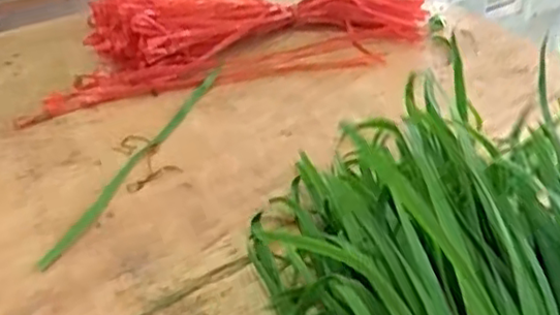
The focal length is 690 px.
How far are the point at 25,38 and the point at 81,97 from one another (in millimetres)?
124

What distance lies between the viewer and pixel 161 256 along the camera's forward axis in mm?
454

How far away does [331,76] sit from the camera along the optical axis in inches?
25.60

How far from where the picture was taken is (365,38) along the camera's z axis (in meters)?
0.697

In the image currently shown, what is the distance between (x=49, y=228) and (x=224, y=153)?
147mm

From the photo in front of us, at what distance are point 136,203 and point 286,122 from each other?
0.507 feet

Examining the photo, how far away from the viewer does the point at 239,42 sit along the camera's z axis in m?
0.657

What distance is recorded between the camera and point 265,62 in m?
0.650

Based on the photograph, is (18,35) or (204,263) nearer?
(204,263)

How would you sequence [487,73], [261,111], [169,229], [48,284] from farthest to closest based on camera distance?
[487,73] > [261,111] > [169,229] > [48,284]

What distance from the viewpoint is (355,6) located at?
27.68 inches

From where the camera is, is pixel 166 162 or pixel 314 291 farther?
pixel 166 162

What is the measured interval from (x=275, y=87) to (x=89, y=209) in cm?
21.8

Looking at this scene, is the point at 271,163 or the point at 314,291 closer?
the point at 314,291

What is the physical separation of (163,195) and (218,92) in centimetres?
13.8

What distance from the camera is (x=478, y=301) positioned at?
1.004 ft

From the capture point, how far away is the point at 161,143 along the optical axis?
541 millimetres

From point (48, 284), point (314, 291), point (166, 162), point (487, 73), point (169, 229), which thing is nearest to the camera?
point (314, 291)

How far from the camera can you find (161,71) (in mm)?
607

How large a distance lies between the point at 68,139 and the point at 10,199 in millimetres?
67

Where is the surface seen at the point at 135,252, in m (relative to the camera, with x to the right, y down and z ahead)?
(-0.094, 0.062, 0.451)

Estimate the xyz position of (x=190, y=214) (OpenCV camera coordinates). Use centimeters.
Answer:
(-6.3, 4.0, 48.6)

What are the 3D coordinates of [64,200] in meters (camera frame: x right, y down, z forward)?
(-0.153, 0.031, 0.487)
